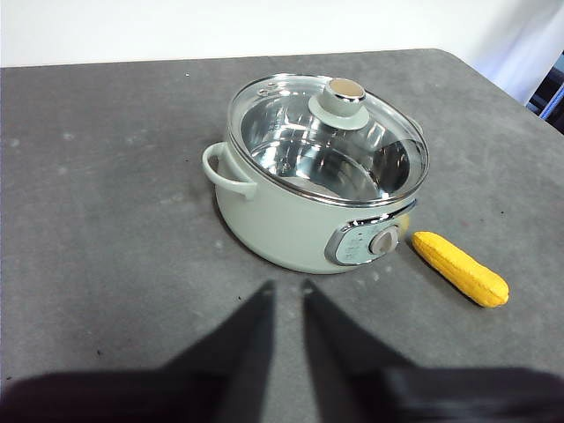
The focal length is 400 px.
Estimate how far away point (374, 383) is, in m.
0.062
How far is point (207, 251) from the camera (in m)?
0.482
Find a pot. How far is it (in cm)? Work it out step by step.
Location: (272, 225)
Edges: (227, 124), (407, 224)
Size in pixels = √((407 − 227)² + (224 − 124)²) = 206 px
Actual size ≈ 22.3 cm
Distance from the camera = focal length × actual size / size in pixels = 400 × 22.3 / 206 = 43.3 cm
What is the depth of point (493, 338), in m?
0.478
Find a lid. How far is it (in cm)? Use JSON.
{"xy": [291, 133], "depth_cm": 54.4}
